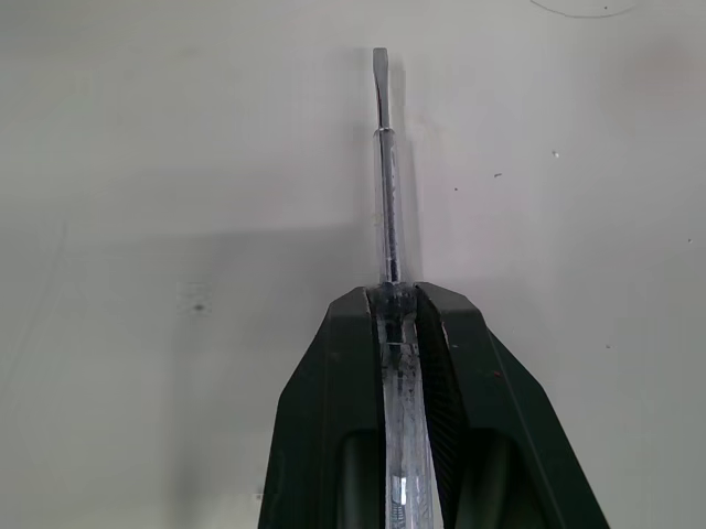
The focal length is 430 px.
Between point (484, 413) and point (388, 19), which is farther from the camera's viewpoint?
point (388, 19)

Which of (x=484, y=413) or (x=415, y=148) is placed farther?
(x=415, y=148)

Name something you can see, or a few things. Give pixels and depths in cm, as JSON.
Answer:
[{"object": "flat-tip screwdriver", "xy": [385, 187], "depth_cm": 11.1}]

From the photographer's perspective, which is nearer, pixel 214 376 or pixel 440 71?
pixel 214 376

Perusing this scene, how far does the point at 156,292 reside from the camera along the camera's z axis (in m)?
0.11

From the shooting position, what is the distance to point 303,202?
0.373ft

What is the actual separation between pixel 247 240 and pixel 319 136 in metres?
0.04

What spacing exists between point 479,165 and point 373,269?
0.04 m

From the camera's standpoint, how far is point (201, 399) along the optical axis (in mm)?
103

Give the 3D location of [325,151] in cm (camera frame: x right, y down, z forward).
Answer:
(-0.8, -3.0, 11.7)

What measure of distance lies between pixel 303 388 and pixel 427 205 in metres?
0.07

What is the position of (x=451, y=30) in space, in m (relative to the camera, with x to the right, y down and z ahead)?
(0.028, -0.070, 0.129)

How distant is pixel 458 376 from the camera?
0.212 ft

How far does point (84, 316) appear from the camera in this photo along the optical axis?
0.350 ft

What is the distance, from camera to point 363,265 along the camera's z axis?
111 millimetres

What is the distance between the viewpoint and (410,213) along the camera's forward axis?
0.11m

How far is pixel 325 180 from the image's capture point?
11.5 cm
